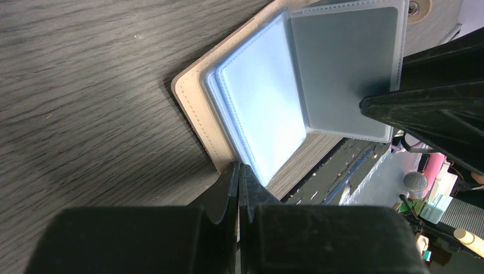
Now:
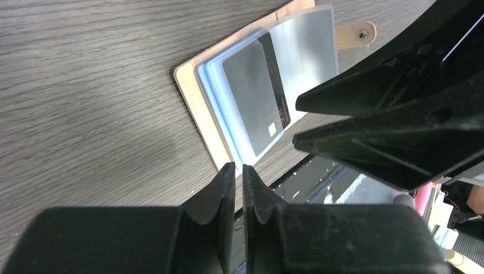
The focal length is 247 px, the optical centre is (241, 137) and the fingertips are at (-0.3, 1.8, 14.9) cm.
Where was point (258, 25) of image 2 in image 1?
[281, 5]
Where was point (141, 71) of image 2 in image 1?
[124, 88]
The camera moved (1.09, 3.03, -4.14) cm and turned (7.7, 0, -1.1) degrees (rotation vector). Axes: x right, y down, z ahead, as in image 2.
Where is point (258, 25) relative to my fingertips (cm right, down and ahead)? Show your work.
In image 1: (281, 5)
Lens distortion: small
Corrected for the turn = (281, 5) rotated by (-7.7, 0, 1.1) degrees = (281, 46)
Parallax in x = 281 - 258 = 23 px
Pixels from centre = 281 - 241 = 40 px
Depth = (focal length · move right - pixels from centre · move ahead) / parallax = (247 · 1.09 - 40 · (-4.14)) / 23 = (269.23 - (-165.6)) / 23 = 434.83 / 23 = 18.9 cm
Right of the camera = (x - centre x) · depth / focal length = (258 - 241) · 18.9 / 247 = 1.3 cm
Down from the camera = (y - centre y) · depth / focal length = (25 - 137) · 18.9 / 247 = -8.6 cm
Offset = (right, down, depth) - fingertips = (1.3, -8.6, 18.9) - (-0.3, 1.8, 14.9) = (1.6, -10.4, 4.0) cm
Would the fingertips close on that exact spot? no
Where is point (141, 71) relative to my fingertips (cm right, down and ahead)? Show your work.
In image 1: (124, 88)
Lens distortion: small
Corrected for the turn = (124, 88) rotated by (-7.7, 0, 1.1) degrees = (127, 120)
Parallax in y = 120 - 71 = 49 px
Pixels from centre = 120 - 137 = -17 px
Depth = (focal length · move down - pixels from centre · move ahead) / parallax = (247 · 3.03 - (-17) · (-4.14)) / 49 = (748.41 - 70.38) / 49 = 678.03 / 49 = 13.8 cm
Right of the camera = (x - centre x) · depth / focal length = (141 - 241) · 13.8 / 247 = -5.6 cm
Down from the camera = (y - centre y) · depth / focal length = (71 - 137) · 13.8 / 247 = -3.7 cm
Offset = (right, down, depth) - fingertips = (-5.6, -3.7, 13.8) - (-0.3, 1.8, 14.9) = (-5.3, -5.5, -1.1) cm
Would the fingertips close on that exact spot? no
